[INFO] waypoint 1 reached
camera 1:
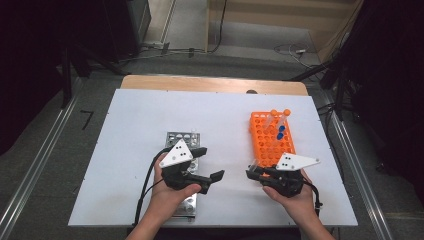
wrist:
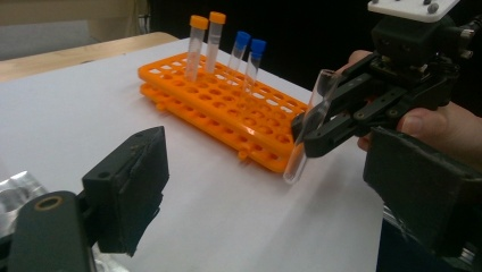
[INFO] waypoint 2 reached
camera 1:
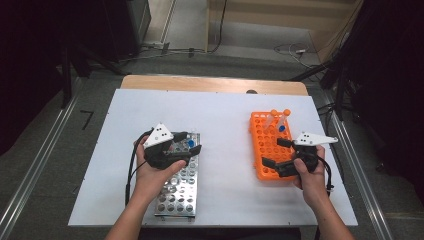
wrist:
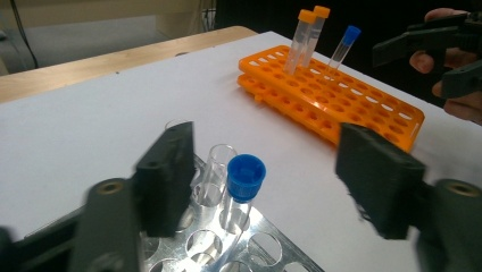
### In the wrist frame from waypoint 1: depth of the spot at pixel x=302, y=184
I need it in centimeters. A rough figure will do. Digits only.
30

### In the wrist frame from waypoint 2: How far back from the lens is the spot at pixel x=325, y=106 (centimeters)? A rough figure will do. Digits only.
30

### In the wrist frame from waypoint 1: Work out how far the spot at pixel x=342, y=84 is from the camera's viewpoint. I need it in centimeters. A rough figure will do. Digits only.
22

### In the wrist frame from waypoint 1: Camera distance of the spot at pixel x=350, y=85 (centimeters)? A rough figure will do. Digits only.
22

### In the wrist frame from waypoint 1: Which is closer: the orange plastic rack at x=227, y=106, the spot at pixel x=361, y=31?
orange plastic rack at x=227, y=106

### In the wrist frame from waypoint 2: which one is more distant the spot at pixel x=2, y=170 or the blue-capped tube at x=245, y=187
spot at pixel x=2, y=170

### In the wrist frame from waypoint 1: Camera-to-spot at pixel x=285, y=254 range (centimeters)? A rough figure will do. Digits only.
23

